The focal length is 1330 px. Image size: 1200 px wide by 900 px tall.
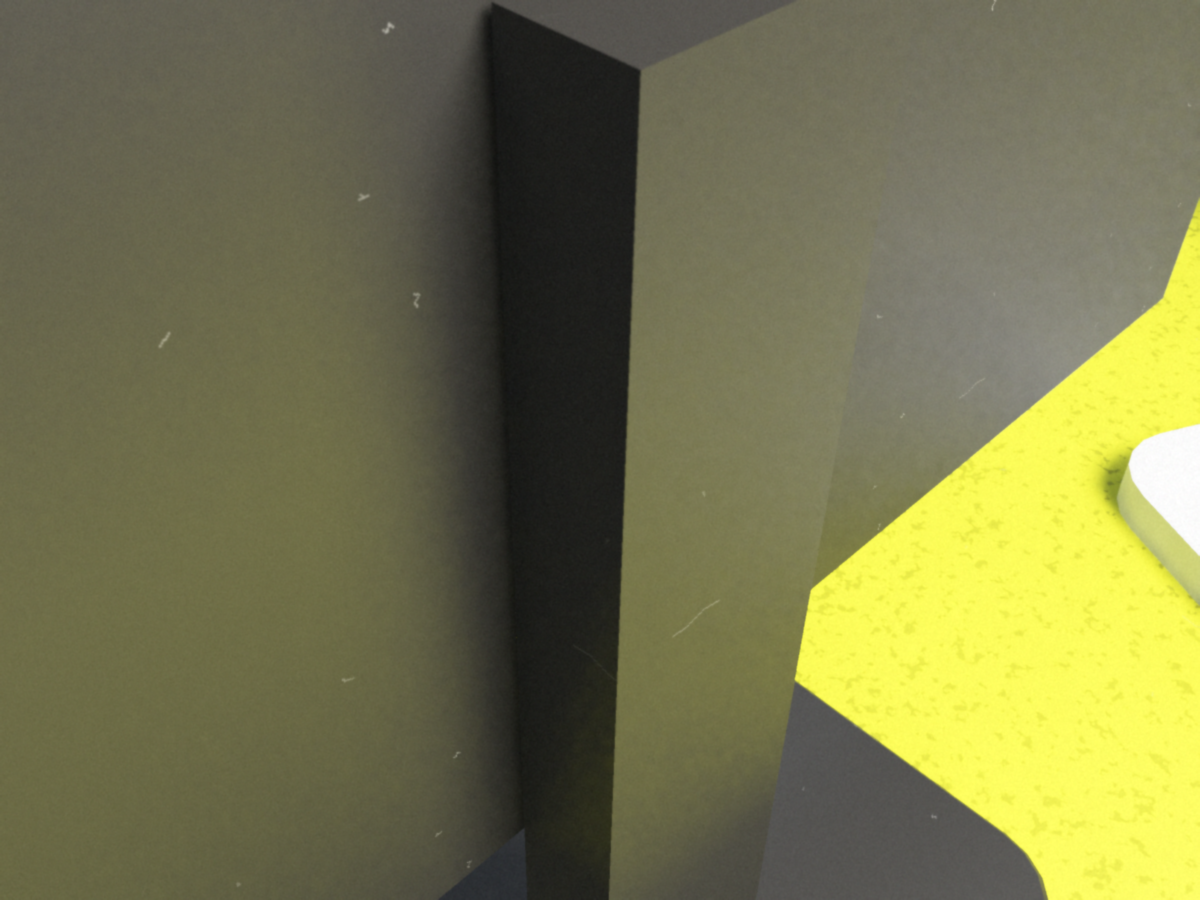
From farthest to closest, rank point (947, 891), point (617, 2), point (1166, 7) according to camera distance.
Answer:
point (947, 891) → point (1166, 7) → point (617, 2)

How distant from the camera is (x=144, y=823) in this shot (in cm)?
19.1

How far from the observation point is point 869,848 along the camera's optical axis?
14.95 inches

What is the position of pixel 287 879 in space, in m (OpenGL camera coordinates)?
(-0.053, -0.073, -0.226)

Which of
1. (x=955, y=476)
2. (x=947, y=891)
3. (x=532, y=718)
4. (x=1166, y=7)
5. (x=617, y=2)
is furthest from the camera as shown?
(x=955, y=476)

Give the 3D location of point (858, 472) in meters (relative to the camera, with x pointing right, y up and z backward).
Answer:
(0.062, -0.005, -0.319)

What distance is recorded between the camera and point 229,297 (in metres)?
0.156

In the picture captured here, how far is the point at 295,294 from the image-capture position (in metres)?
0.163

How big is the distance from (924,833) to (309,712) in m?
0.235

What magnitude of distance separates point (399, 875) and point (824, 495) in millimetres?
108

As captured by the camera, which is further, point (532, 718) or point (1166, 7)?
point (1166, 7)

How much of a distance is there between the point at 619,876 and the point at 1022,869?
0.165m

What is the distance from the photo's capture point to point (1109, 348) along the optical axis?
57.5cm

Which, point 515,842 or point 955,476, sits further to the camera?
point 955,476

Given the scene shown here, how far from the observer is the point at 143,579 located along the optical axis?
168mm

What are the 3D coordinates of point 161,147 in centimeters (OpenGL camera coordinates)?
(-4.6, 3.2, -13.9)

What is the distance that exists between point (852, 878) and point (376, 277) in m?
0.266

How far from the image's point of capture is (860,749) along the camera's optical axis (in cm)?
40.5

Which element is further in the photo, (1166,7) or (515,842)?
(515,842)

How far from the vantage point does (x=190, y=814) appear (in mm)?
198

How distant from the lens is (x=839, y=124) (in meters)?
0.183

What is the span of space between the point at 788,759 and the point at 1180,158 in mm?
208

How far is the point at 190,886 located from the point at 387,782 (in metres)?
0.039
